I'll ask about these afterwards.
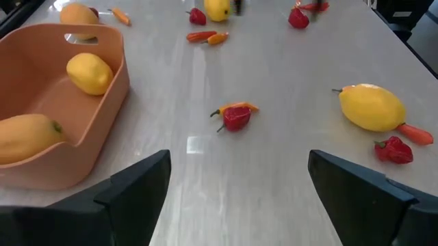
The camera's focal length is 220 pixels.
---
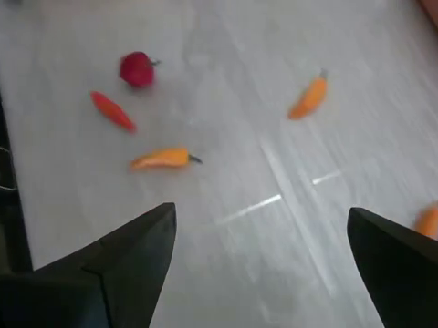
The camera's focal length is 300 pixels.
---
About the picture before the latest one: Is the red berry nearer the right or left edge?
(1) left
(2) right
2
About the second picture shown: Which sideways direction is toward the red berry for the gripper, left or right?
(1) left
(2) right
1
